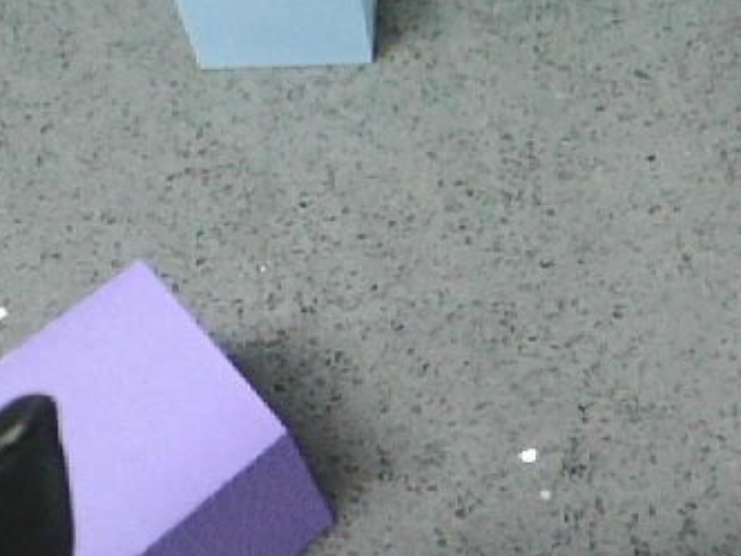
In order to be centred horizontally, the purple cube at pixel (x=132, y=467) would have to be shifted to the right.
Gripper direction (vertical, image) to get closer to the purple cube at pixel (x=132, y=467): down.
